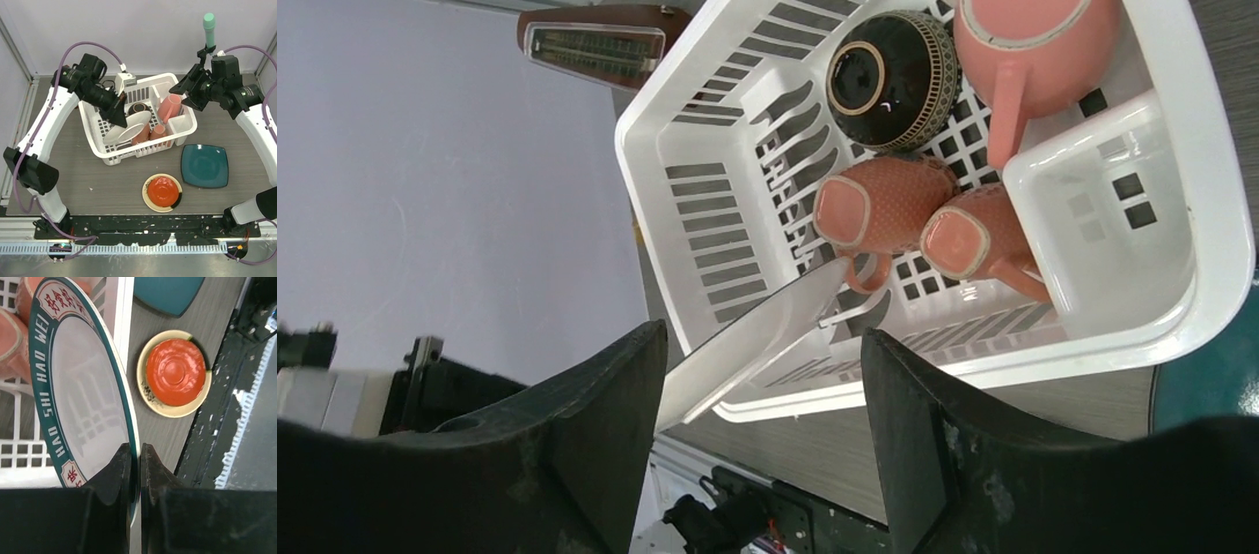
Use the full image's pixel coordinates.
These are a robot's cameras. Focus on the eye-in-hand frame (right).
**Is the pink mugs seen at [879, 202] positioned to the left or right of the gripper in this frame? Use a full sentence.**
From the hand's current position, the pink mugs seen at [879, 202] is to the right.

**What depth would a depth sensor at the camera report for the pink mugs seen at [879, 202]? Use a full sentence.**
The pink mugs seen at [879, 202] is at a depth of 34.2 centimetres.

